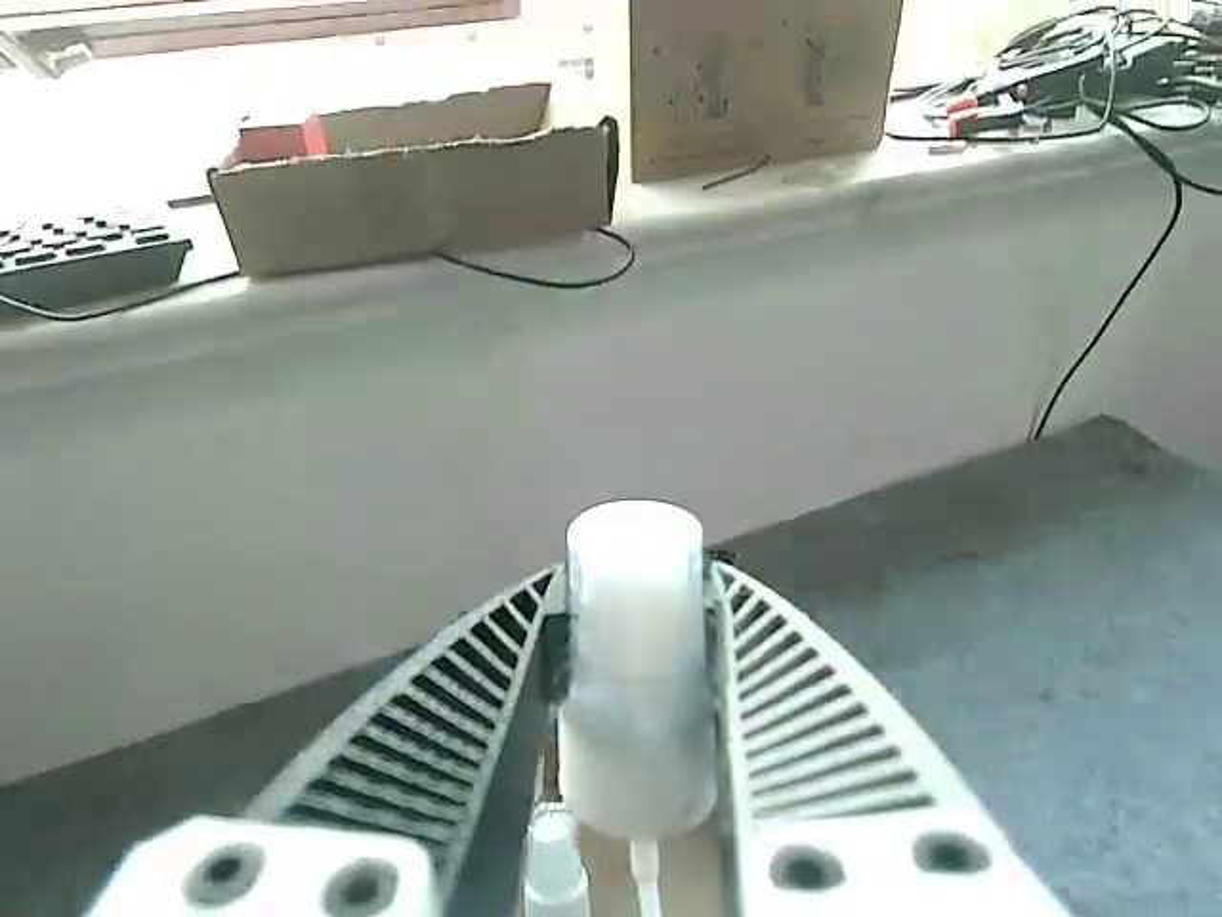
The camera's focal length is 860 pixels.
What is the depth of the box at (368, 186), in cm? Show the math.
Actual size ≈ 18.5 cm
Endpoints: (221, 209), (617, 150)
Size in pixels = √((617 - 221)² + (209 - 150)²) = 400 px
Distance = focal length · actual size / size in pixels = 860 · 18.5 / 400 = 39.8 cm
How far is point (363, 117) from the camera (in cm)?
50.1
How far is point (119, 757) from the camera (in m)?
0.518
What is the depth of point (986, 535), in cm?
65.2
